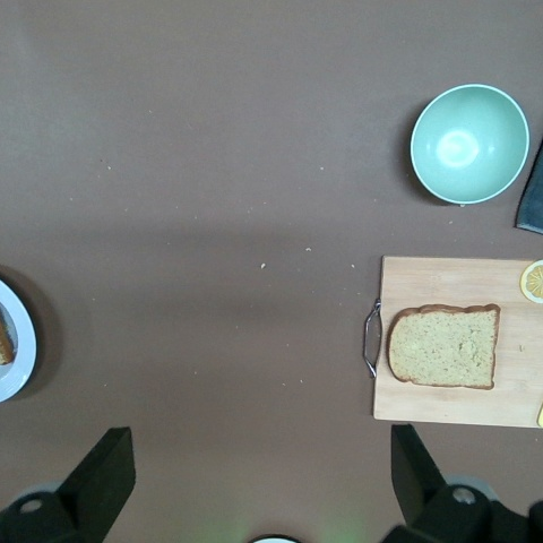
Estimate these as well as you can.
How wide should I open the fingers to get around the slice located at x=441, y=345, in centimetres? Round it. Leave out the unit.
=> 14
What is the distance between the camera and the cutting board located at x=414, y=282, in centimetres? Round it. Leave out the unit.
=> 58
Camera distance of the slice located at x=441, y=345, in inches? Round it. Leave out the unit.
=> 24
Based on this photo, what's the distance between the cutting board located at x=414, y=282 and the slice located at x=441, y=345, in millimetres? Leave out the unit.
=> 98
